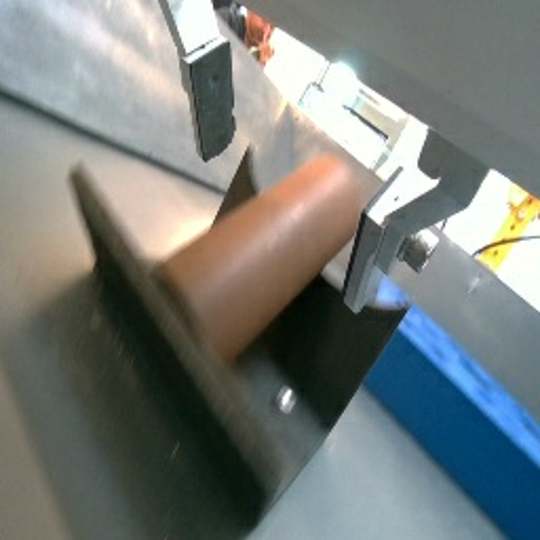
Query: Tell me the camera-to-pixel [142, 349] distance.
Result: 142 millimetres.
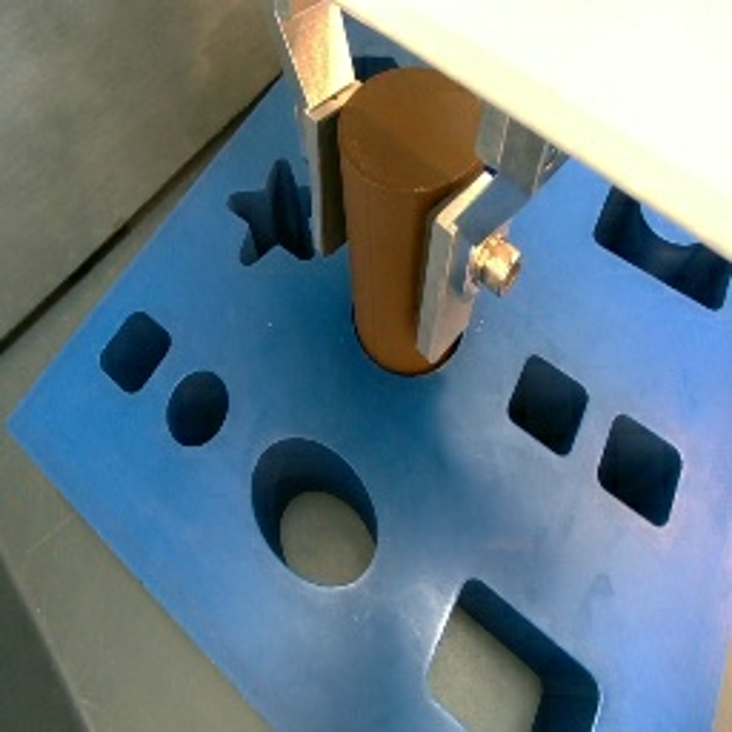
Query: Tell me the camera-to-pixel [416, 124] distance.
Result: 133 millimetres.
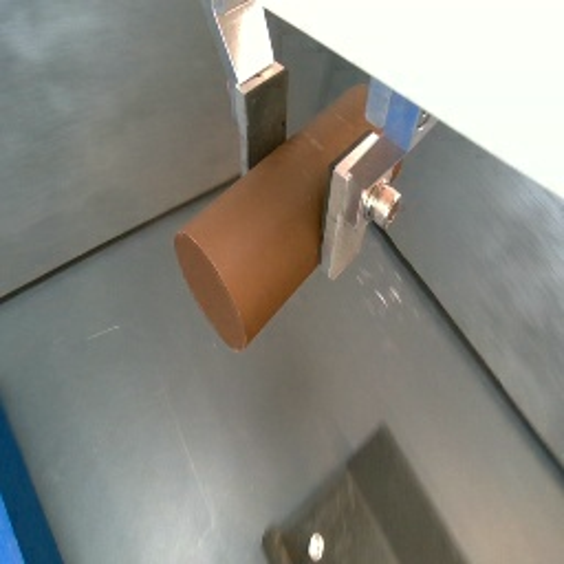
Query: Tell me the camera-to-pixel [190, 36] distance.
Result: 344 millimetres.
